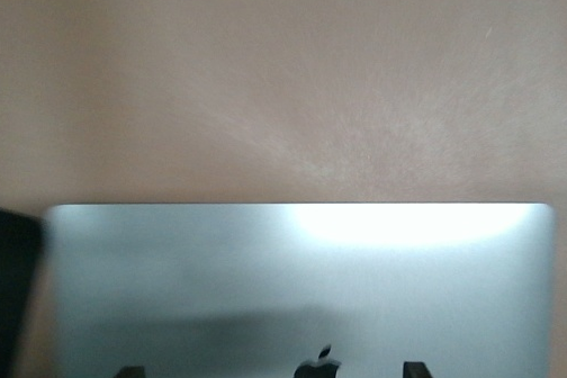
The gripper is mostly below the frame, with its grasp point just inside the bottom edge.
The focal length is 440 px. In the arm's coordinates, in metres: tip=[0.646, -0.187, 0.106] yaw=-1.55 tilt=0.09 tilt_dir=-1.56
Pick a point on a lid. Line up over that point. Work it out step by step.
Lid: pixel (302, 295)
Where the gripper would land: (272, 295)
Gap right in the image ≈ 0.019 m
Gap up in the image ≈ -0.001 m
Image right, in the arm's axes = (cos(yaw), sin(yaw)) = (cos(-1.55), sin(-1.55)) = (0.021, -1.000)
Image up, in the arm's axes = (-sin(yaw), cos(yaw)) = (1.000, 0.021)
Move = gap right × image right + gap up × image up = 0.019 × (0.021, -1.000) + (-0.001) × (1.000, 0.021) = (-0.001, -0.019) m
Goal = tip + move = (0.646, -0.187) + (-0.001, -0.019) = (0.645, -0.206) m
Length of the move = √((-0.001)² + (-0.019)²) = 0.019 m
Lined up to begin with (within 0.02 m)? 0.019 < 0.02, so yes
